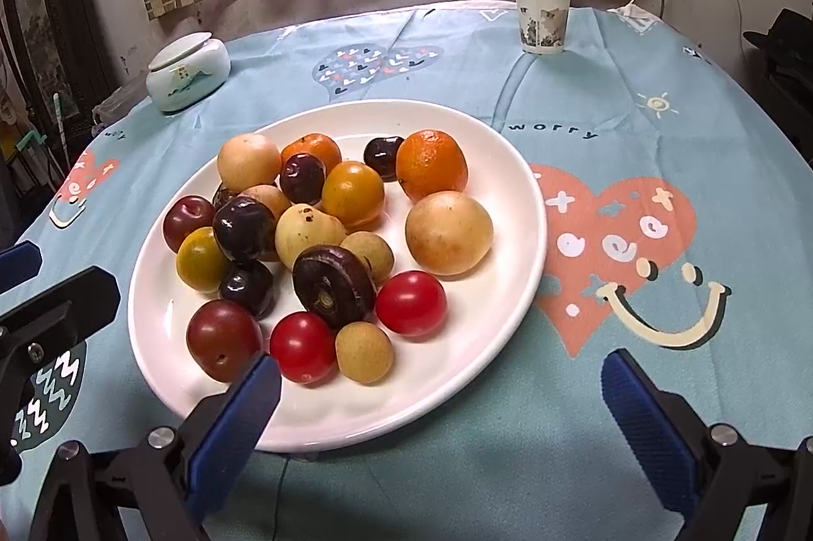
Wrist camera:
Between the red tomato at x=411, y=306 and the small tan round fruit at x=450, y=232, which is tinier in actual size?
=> the red tomato
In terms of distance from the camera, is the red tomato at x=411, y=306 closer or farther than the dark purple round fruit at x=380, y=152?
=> closer
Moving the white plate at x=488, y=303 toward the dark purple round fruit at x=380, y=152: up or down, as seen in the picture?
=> up
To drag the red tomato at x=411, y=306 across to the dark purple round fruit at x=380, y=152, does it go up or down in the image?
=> up
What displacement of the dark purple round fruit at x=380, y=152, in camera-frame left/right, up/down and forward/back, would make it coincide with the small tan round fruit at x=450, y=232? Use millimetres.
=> right by 46 millimeters, down by 56 millimeters and back by 64 millimeters
